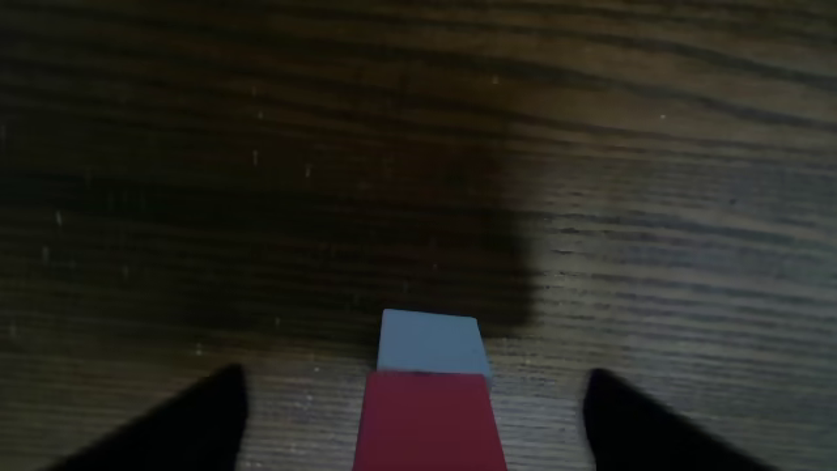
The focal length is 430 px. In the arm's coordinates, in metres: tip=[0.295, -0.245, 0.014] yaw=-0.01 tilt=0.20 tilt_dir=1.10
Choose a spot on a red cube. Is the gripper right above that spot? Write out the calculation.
Red cube: pixel (430, 421)
Where the gripper would land: (408, 340)
Offset right in the image ≈ 0.003 m
Offset up in the image ≈ 0.006 m (measured in the arm's xy plane; from this camera angle, the point appears below the landing spot)
Image right, in the arm's axes = (cos(yaw), sin(yaw)) = (cos(-0.01), sin(-0.01)) = (1.000, -0.010)
Image up, in the arm's axes = (-sin(yaw), cos(yaw)) = (0.010, 1.000)
Move = offset right × image right + offset up × image up = 0.003 × (1.000, -0.010) + 0.006 × (0.010, 1.000) = (0.003, 0.006) m
Target = tip + move = (0.295, -0.245) + (0.003, 0.006) = (0.298, -0.239) m
Distance to move = √(0.003² + 0.006²) = 0.007 m
Lined up (within 0.02 m)? 0.007 < 0.02, so yes
